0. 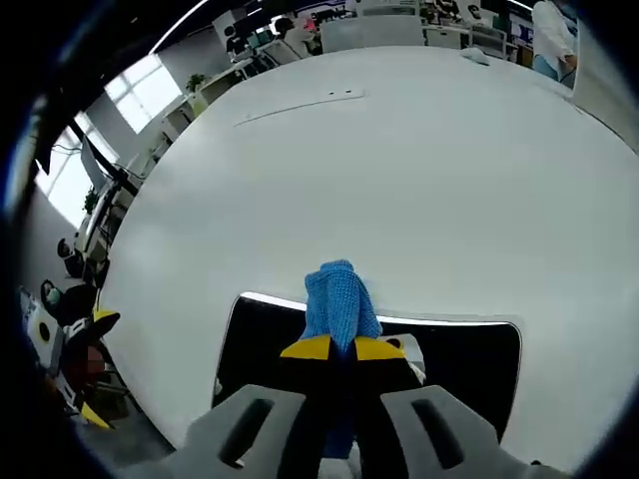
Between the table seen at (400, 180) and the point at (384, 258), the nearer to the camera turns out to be the point at (384, 258).
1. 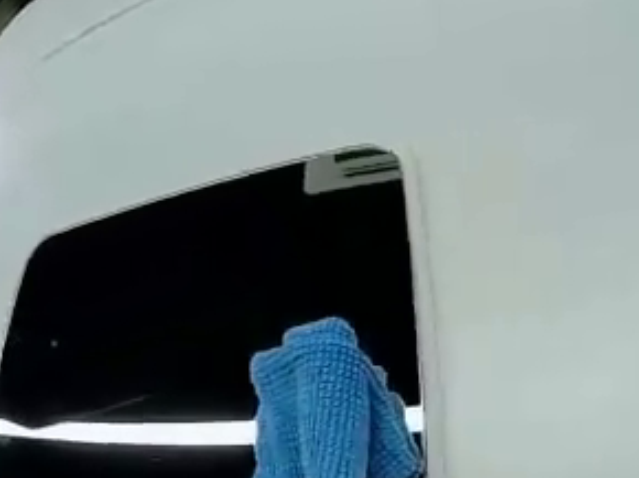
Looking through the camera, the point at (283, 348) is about 12.3 centimeters away.
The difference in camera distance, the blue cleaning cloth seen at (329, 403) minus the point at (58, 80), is -32.9 centimeters.
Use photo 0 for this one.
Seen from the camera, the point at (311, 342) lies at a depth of 9.4 centimeters.
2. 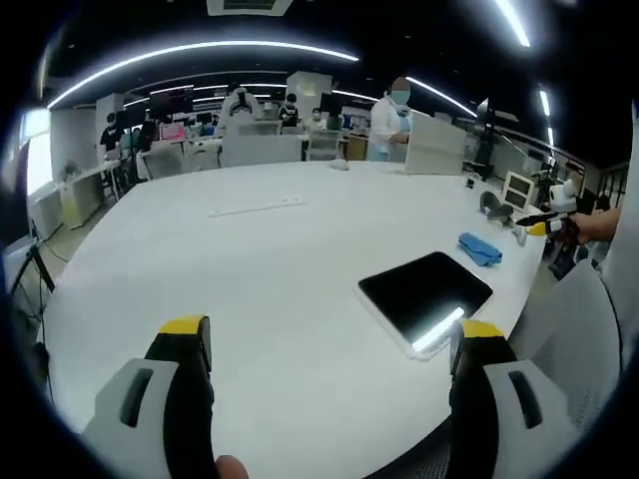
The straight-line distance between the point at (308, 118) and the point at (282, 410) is 527.7 centimeters.
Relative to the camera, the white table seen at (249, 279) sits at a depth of 32.8 centimeters.
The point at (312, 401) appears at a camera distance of 17.0 centimeters.
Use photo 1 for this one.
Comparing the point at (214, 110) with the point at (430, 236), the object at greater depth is the point at (214, 110).
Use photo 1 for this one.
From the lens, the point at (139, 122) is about 29.2 centimeters away.
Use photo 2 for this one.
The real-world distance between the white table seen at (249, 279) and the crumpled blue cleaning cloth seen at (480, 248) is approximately 50.1 centimeters.
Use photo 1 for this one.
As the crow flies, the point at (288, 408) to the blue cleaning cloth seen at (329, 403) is 1.6 centimeters.
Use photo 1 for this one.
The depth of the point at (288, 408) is 11.4 centimeters.
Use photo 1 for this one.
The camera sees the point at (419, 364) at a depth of 13.9 centimeters.
